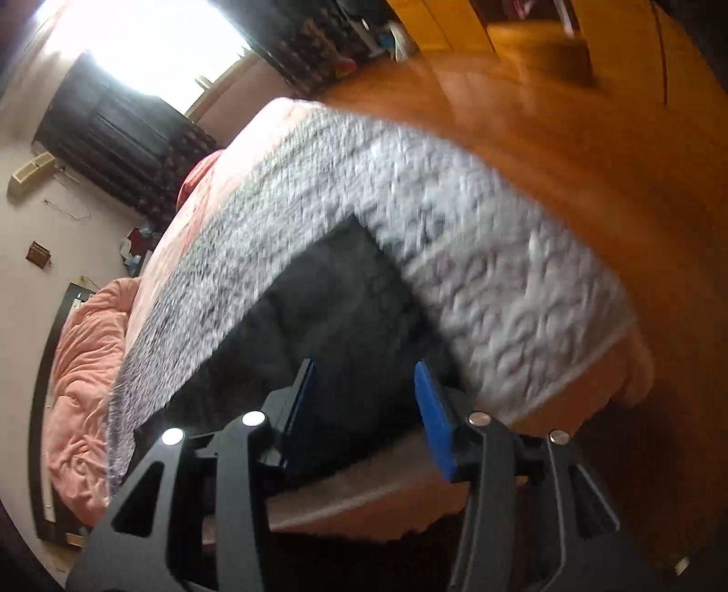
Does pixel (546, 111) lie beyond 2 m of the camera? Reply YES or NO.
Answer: NO
